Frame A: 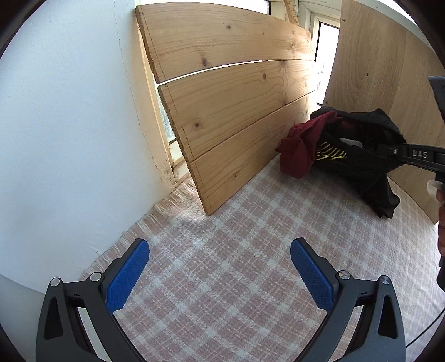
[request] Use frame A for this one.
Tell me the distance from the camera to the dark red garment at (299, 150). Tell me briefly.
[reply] The depth is 22.4 cm.
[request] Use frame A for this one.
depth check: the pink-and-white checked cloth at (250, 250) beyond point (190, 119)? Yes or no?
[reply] yes
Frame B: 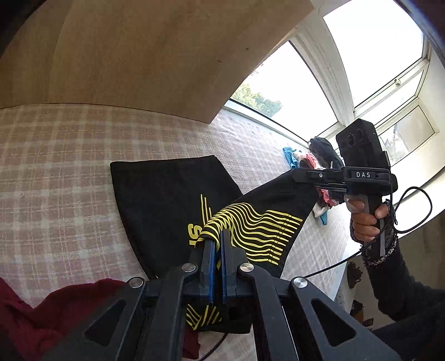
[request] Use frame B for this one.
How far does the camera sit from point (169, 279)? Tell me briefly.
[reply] 6.4 cm or so.
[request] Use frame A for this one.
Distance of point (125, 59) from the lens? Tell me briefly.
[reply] 10.3 cm from the camera.
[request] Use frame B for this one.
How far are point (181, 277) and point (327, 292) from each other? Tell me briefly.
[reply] roughly 57.2 cm
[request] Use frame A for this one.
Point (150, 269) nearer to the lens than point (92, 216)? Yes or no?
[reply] no
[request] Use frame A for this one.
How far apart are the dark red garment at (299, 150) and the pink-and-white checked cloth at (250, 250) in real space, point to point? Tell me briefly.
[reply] About 15.5 cm.
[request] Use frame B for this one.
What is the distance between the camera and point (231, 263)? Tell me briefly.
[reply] Around 8.1 cm.
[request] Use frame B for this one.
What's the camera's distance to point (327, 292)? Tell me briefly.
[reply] Maybe 39.3 cm.
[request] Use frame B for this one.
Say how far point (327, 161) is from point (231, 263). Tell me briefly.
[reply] About 59.7 cm, straight-line.
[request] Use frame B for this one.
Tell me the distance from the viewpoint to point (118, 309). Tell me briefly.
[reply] Somewhere near 4.6 cm.
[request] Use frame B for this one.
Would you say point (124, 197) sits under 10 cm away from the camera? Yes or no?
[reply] no
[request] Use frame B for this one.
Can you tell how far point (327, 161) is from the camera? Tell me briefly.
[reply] 52.3 cm or so.
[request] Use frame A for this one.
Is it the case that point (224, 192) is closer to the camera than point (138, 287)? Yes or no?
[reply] no
